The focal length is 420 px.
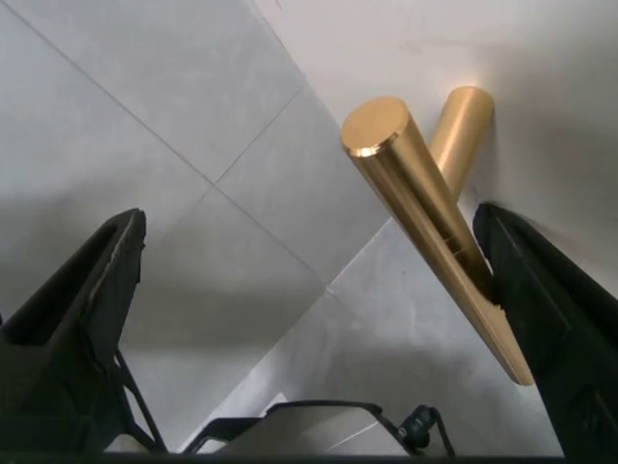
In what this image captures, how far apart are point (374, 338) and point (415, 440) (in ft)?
0.75

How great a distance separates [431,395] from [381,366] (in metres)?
0.11

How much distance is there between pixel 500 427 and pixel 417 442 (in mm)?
128

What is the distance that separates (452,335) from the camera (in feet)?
2.49

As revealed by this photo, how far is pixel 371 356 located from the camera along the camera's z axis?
833mm

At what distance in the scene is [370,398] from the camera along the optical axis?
79.0cm

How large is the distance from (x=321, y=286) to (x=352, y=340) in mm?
125

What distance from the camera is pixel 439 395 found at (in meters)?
0.73

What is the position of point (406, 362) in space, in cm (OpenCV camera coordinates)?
(17.7, 23.9, 78.7)

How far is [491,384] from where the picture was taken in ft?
2.25

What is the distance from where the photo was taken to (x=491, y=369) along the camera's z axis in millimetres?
697

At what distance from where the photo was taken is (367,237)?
2.836ft

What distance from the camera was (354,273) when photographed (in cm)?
91.0

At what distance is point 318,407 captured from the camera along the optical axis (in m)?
0.69

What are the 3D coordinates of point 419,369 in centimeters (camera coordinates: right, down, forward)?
(19.6, 24.5, 76.8)

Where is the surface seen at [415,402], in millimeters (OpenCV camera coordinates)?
(182, 293, 739)

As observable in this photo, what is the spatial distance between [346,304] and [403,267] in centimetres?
14.4
